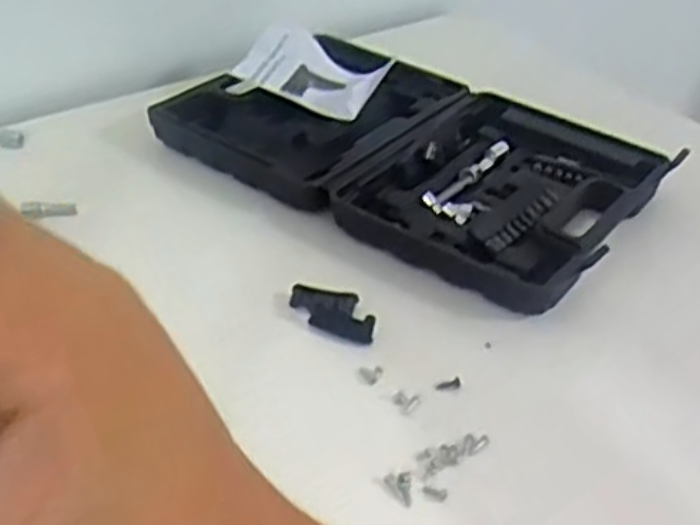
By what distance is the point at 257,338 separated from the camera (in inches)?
19.57

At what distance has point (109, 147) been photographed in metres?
0.644

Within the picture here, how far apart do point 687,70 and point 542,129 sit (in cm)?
84.8

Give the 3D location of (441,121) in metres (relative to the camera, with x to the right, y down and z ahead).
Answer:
(0.068, -0.104, 0.640)

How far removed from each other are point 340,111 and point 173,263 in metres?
0.190

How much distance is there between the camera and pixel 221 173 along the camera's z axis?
0.611 meters

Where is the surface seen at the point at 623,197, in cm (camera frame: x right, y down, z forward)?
(18.7, -4.4, 58.5)

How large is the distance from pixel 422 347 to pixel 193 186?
0.695 ft

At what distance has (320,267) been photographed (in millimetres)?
536

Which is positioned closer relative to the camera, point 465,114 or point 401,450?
point 401,450

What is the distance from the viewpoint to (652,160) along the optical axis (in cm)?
61.6

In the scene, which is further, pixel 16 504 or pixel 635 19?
pixel 635 19

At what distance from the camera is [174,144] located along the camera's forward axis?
0.630 m

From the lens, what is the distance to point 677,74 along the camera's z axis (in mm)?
1387

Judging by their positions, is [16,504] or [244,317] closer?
[16,504]

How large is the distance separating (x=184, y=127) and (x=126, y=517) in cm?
52.1

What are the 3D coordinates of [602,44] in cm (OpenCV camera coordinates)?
(42.7, -36.8, 144.8)

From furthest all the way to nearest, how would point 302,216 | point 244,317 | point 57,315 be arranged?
point 302,216, point 244,317, point 57,315

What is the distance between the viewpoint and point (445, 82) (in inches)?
27.53

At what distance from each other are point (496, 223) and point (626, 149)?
13.2 centimetres

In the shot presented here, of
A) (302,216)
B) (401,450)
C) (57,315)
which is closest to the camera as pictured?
(57,315)

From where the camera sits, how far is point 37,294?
0.399 feet

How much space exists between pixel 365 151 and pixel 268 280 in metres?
0.141
